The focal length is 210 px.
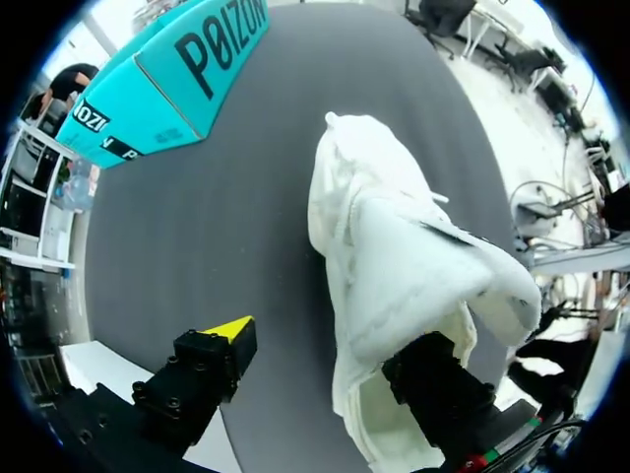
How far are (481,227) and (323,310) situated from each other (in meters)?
0.201

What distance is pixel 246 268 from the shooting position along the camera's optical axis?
0.188 meters

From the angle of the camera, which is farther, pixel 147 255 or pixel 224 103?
pixel 224 103

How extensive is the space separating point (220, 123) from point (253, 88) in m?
0.075

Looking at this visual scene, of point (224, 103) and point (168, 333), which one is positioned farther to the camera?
point (224, 103)

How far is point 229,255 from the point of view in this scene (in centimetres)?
19.1

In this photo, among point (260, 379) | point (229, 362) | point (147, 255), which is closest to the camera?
point (229, 362)

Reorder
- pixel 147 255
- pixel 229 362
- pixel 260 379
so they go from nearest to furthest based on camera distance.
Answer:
1. pixel 229 362
2. pixel 260 379
3. pixel 147 255

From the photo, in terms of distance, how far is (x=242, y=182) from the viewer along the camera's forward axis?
202 mm

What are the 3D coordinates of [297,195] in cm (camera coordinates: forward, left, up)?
(19.7, 1.8, 4.5)

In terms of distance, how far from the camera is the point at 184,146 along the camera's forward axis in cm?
21.7

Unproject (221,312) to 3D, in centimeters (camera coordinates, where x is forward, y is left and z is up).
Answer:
(18.2, 9.3, -6.9)

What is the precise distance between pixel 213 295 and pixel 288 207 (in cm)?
11.6

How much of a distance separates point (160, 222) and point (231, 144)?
0.420ft

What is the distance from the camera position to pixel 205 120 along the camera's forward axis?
20.2 centimetres

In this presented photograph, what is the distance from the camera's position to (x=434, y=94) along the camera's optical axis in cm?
21.7

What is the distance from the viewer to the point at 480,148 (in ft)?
0.659

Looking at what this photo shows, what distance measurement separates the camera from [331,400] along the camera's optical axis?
0.164 metres

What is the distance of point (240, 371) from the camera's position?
8.5 centimetres

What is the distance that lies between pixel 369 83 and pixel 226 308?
0.331 metres

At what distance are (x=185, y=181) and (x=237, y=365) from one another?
0.714 feet

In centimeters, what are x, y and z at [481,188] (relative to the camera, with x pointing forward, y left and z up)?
(19.2, -20.5, 6.7)

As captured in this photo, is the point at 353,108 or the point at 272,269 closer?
the point at 272,269
